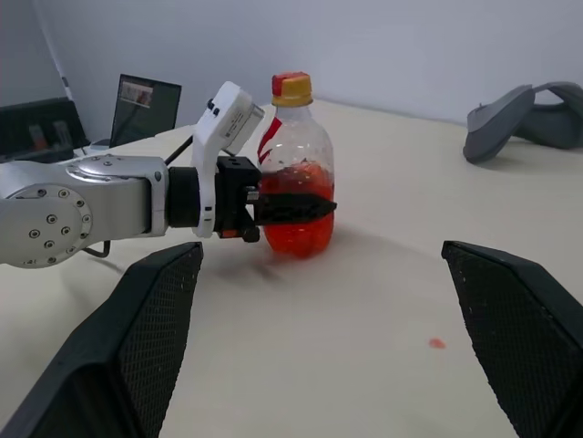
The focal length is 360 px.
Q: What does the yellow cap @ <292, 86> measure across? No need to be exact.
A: 3 cm
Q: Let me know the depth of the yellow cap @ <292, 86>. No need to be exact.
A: 27 cm
